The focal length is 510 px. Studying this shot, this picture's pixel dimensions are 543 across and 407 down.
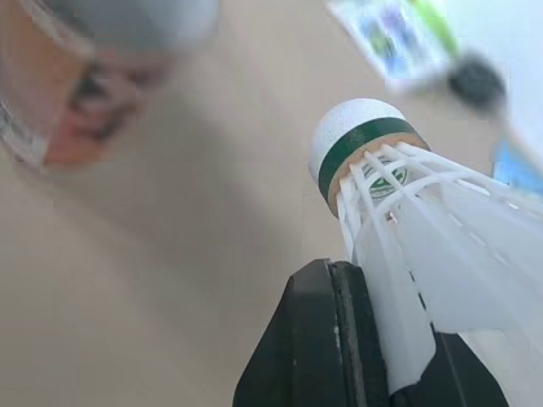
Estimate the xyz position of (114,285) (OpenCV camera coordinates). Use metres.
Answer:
(-0.077, 0.041, 0.251)

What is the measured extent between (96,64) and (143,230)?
12.5 centimetres

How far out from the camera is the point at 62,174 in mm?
279

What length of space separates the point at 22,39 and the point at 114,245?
11.9cm

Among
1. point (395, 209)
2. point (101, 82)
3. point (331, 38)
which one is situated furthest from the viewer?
point (331, 38)

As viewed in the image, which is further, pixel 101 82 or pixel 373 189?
pixel 101 82

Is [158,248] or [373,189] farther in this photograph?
[158,248]

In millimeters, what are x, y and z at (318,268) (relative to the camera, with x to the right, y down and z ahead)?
(7, 10, 77)

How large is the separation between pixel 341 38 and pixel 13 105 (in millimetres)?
408

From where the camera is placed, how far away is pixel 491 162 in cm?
54.0

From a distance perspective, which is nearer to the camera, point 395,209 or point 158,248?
point 395,209

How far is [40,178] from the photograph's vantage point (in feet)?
0.89

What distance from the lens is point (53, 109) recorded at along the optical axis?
0.673ft

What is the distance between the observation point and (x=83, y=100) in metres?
0.19

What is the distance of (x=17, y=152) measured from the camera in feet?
0.87

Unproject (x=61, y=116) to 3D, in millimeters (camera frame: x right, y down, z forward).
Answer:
(-84, -35, 209)

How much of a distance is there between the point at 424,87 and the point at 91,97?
458 millimetres

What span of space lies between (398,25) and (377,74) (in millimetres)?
86

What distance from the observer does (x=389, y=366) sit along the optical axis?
0.06 m

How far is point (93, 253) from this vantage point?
258 mm

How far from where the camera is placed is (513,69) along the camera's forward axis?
602mm

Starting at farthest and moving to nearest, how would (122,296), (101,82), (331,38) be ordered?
(331,38) → (122,296) → (101,82)

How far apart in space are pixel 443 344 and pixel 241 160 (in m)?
0.30
